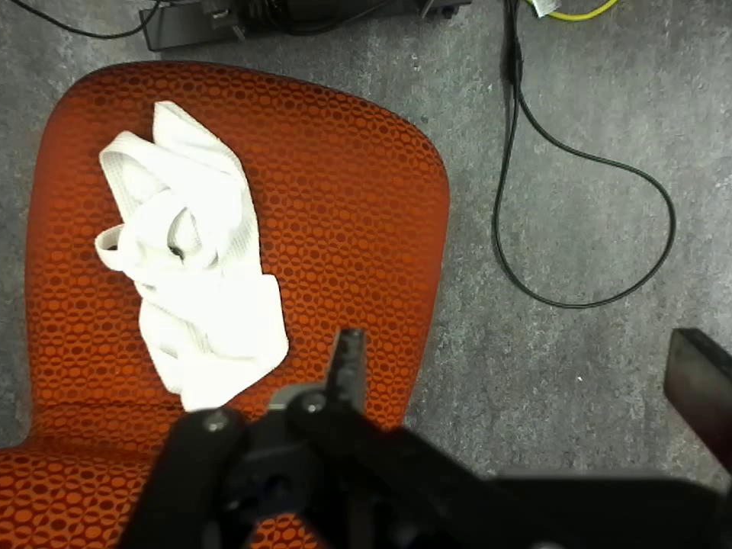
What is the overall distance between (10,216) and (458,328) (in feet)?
3.132

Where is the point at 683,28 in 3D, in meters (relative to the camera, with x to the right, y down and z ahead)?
(0.680, -0.528, 1.155)

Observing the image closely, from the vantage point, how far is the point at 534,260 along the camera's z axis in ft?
4.059

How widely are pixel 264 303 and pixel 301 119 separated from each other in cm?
23.7

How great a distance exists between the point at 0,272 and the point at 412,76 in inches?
36.69

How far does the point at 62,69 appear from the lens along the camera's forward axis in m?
1.116

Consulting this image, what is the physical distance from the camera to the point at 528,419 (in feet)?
4.347

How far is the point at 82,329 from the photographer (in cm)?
70.9

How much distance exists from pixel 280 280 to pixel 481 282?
624 millimetres

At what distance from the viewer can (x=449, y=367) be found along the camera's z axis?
1.284m

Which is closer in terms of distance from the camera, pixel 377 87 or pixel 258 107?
pixel 258 107

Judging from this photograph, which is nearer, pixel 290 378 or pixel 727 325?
pixel 290 378

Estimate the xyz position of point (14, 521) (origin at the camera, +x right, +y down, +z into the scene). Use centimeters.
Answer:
(-30.5, 21.5, 51.0)

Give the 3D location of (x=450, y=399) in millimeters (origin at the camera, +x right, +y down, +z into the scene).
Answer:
(199, 295, 1301)

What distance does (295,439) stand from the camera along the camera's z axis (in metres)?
0.112

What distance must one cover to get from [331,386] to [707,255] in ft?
4.570

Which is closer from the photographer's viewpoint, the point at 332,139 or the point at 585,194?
the point at 332,139

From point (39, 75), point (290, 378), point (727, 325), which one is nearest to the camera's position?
point (290, 378)

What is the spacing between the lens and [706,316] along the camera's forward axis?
1291 mm

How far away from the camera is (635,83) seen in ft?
3.848

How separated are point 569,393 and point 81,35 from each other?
1281 millimetres

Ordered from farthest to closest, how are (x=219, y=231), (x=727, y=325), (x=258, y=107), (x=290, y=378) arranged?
(x=727, y=325) > (x=290, y=378) > (x=258, y=107) > (x=219, y=231)

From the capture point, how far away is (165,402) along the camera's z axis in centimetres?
75.0
